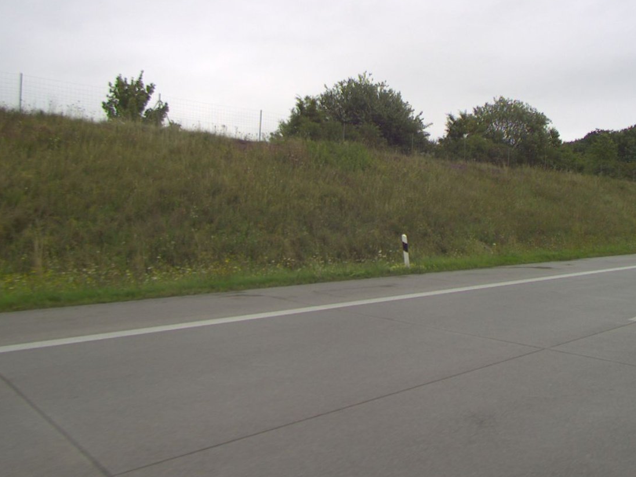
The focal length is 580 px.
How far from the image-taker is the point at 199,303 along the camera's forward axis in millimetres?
9894

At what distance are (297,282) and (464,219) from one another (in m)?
15.2

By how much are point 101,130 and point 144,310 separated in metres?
14.3

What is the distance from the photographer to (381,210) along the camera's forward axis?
76.6 feet

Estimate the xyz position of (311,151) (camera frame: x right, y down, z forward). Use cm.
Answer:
(-31, -401, 2736)

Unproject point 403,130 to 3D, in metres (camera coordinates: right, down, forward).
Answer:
(5.69, -6.91, 37.84)

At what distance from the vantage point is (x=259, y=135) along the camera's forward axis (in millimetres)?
27311

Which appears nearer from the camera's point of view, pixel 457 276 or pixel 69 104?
pixel 457 276

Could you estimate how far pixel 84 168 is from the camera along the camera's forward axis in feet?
59.7

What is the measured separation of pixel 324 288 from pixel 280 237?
19.5ft

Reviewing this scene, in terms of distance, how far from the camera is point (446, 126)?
42.8 metres

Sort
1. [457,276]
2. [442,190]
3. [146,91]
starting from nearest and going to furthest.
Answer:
[457,276]
[442,190]
[146,91]

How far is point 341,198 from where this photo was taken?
75.8 feet

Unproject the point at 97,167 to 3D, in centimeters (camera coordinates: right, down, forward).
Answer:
(-689, -215, 1815)

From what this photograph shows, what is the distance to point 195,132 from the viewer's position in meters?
24.7

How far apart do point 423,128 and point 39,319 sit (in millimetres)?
34028

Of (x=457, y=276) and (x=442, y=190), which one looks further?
(x=442, y=190)

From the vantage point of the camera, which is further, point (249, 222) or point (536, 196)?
point (536, 196)

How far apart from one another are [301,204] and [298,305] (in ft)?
38.5

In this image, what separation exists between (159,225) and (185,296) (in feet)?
16.0

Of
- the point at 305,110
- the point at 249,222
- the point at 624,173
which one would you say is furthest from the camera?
the point at 624,173

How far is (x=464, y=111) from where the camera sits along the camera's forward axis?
1674 inches

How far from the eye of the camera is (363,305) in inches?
381
